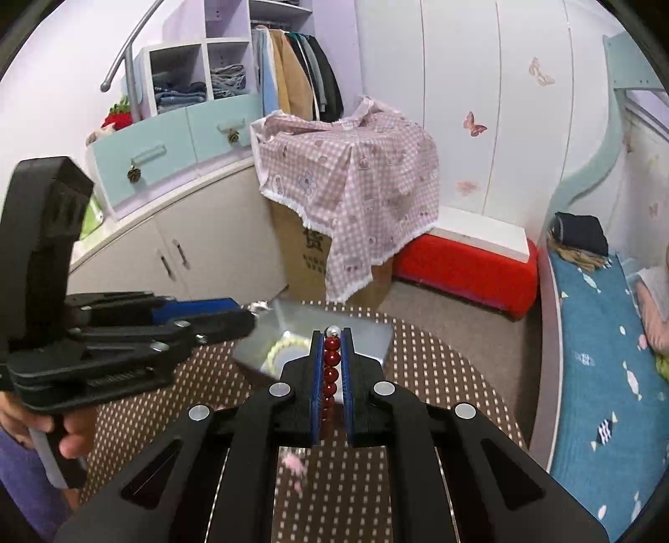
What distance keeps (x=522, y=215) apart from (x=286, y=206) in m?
1.239

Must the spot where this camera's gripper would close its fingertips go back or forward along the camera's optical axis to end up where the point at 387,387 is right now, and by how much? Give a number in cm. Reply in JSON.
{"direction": "back", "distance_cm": 5.1}

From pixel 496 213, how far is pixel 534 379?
89.9cm

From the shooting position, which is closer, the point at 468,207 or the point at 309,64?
the point at 309,64

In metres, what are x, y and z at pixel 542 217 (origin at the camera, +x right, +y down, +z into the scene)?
(1.161, -0.333, 1.022)

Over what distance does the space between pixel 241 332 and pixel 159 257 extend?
30.82 inches

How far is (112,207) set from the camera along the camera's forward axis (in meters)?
0.609

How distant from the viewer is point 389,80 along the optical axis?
107.0cm

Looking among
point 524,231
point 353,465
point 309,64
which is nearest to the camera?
point 353,465

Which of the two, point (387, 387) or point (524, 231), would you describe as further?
point (524, 231)

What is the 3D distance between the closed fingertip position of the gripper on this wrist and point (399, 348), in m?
0.202

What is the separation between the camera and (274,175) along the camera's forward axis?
934 millimetres

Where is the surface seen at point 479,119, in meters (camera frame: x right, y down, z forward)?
(0.761, -0.804, 0.957)

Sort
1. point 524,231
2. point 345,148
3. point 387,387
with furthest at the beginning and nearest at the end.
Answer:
point 524,231, point 345,148, point 387,387

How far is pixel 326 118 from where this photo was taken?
1183 mm

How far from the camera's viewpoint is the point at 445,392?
24.9 centimetres

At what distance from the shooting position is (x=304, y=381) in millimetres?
87

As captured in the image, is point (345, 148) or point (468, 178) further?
point (468, 178)

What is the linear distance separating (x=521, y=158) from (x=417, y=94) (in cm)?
63.6

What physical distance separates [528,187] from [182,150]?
5.263ft

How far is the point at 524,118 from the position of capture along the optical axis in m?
0.805

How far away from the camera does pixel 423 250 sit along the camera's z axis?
1.211m

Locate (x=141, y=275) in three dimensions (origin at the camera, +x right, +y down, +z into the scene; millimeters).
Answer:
(-613, -10, 690)

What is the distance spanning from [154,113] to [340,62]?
1031 millimetres

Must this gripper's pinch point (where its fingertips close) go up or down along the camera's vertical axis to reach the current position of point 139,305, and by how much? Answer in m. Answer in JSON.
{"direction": "up", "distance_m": 0.019}

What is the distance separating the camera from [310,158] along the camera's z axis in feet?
2.602

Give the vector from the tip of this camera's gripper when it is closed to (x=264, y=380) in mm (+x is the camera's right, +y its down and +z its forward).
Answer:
(-64, 62, 102)
